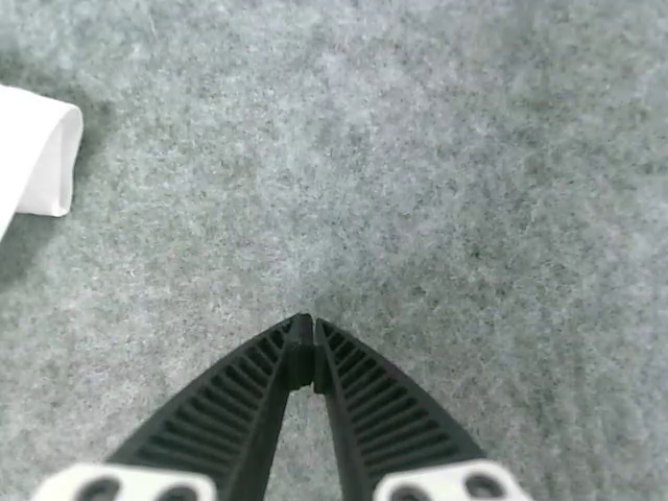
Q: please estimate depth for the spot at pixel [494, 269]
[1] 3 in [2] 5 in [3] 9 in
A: 2
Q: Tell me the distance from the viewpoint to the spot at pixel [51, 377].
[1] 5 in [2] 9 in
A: 1
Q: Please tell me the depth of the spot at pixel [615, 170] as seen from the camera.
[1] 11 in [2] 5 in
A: 2
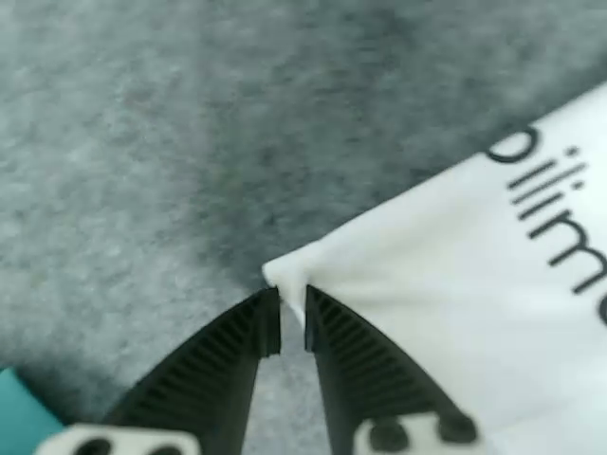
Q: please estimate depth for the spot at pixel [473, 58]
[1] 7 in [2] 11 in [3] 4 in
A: 3
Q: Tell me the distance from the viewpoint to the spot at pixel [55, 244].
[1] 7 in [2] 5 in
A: 2
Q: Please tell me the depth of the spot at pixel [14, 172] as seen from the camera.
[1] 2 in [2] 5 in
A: 2
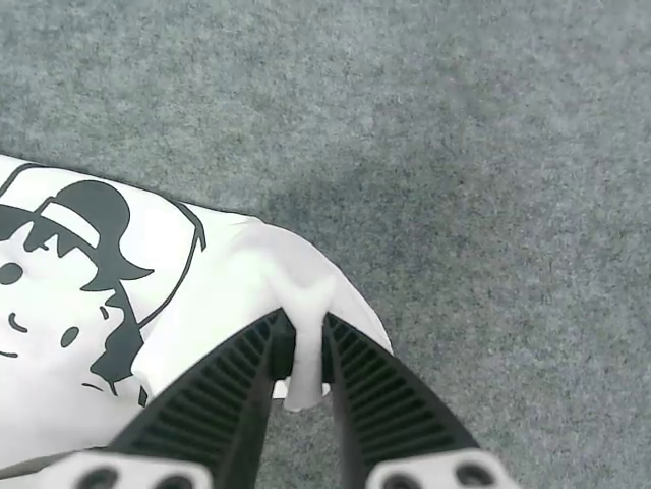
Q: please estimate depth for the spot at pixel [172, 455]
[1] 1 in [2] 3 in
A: 2
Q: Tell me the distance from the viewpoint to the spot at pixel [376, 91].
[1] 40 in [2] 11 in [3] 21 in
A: 2
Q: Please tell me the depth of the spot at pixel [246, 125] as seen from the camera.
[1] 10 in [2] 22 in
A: 1
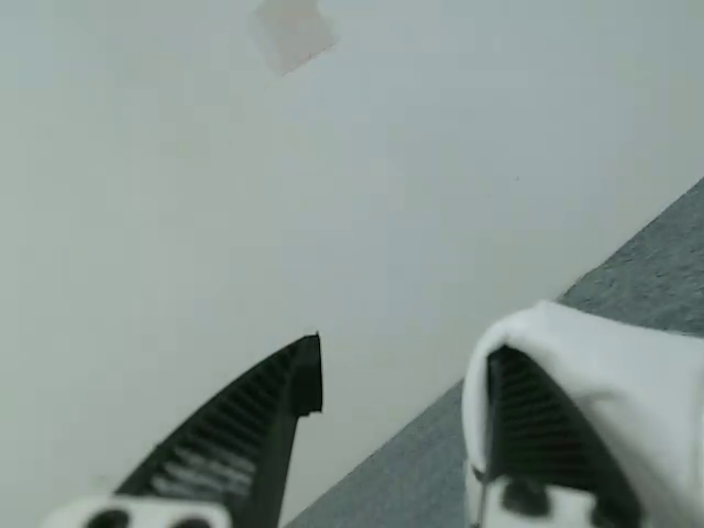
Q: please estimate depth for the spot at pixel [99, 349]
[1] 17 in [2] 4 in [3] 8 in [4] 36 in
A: 1
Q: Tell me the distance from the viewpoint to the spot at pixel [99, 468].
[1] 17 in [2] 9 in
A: 1
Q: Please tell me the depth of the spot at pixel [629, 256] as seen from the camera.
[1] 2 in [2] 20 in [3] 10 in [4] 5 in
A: 2
